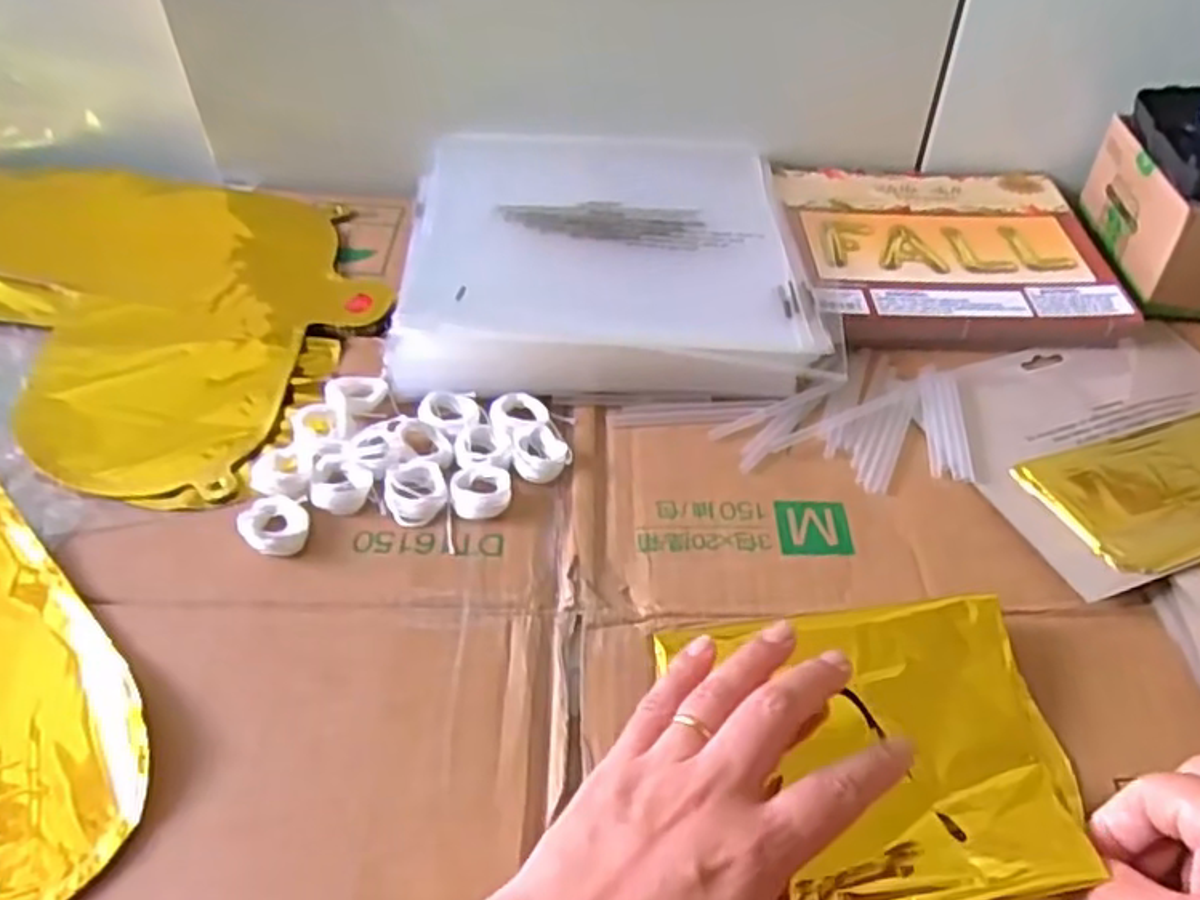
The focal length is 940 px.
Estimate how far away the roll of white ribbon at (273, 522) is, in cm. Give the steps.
Edges: (235, 525), (310, 525)
Physical size ≈ 3.2 cm
Size in the image = 310 − 235 = 75 px
Depth = focal length × physical size / size in the image = 940 × 3.2 / 75 = 40.1 cm
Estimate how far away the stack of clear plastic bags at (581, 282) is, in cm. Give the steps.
Edges: (386, 337), (835, 334)
Physical size ≈ 25.6 cm
Size in the image = √((835 − 386)² + (337 − 334)²) = 449 px
Depth = focal length × physical size / size in the image = 940 × 25.6 / 449 = 53.6 cm
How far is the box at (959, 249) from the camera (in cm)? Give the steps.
Edges: (790, 253), (1107, 261)
Physical size ≈ 19.5 cm
Size in the image = √((1107 − 790)² + (261 − 253)²) = 317 px
Depth = focal length × physical size / size in the image = 940 × 19.5 / 317 = 57.8 cm
